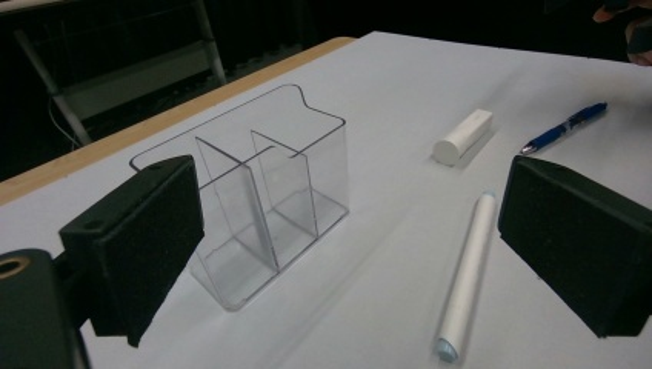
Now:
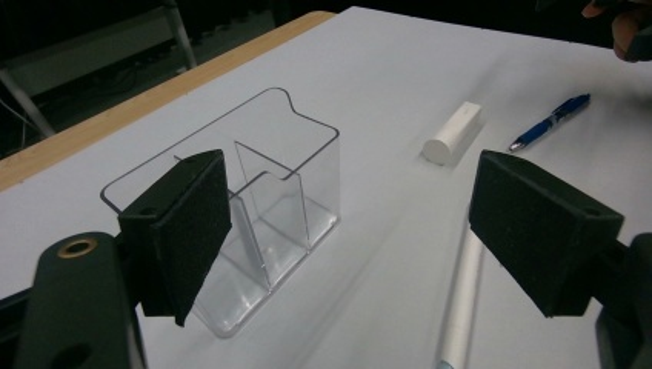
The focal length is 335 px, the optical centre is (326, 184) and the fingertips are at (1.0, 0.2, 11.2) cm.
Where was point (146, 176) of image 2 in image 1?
[168, 150]
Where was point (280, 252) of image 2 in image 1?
[290, 239]
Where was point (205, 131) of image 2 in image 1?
[223, 117]
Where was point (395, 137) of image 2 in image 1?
[407, 141]
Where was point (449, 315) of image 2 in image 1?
[451, 297]
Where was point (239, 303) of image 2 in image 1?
[248, 281]
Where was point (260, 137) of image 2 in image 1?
[275, 130]
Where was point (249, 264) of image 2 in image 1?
[260, 248]
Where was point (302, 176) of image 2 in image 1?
[308, 160]
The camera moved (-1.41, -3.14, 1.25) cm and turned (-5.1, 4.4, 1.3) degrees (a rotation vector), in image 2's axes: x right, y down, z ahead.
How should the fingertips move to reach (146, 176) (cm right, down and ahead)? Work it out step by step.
Match in image 1: (168, 150)
Lens distortion: small
Corrected for the turn = (168, 150) rotated by (5.1, -4.4, -1.3) degrees = (132, 122)
Parallax in y = 122 − 176 = -54 px
Pixels from centre = 122 − 184 = -62 px
Depth = (focal length × move down − pixels from centre × move ahead) / parallax = (335 × (-3.14) − (-62) × 1.25) / (-54) = (-1051.9 − (-77.5)) / (-54) = -974.4 / (-54) = 18.0 cm
Right of the camera = (x − centre x) × depth / focal length = (146 − 326) × 18.0 / 335 = -9.7 cm
Down from the camera = (y − centre y) × depth / focal length = (176 − 184) × 18.0 / 335 = -0.4 cm
Offset = (right, down, depth) − fingertips = (-9.7, -0.4, 18.0) − (1.0, 0.2, 11.2) = (-10.7, -0.6, 6.8) cm
Would closing now pinch that exact spot? no
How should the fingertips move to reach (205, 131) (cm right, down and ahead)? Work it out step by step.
Match in image 1: (223, 117)
Lens distortion: small
Corrected for the turn = (223, 117) rotated by (5.1, -4.4, -1.3) degrees = (189, 86)
Parallax in y = 86 − 131 = -45 px
Pixels from centre = 86 − 184 = -98 px
Depth = (focal length × move down − pixels from centre × move ahead) / parallax = (335 × (-3.14) − (-98) × 1.25) / (-45) = (-1051.9 − (-122.5)) / (-45) = -929.4 / (-45) = 20.7 cm
Right of the camera = (x − centre x) × depth / focal length = (205 − 326) × 20.7 / 335 = -7.5 cm
Down from the camera = (y − centre y) × depth / focal length = (131 − 184) × 20.7 / 335 = -3.3 cm
Offset = (right, down, depth) − fingertips = (-7.5, -3.3, 20.7) − (1.0, 0.2, 11.2) = (-8.5, -3.5, 9.5) cm
Would closing now pinch that exact spot? no
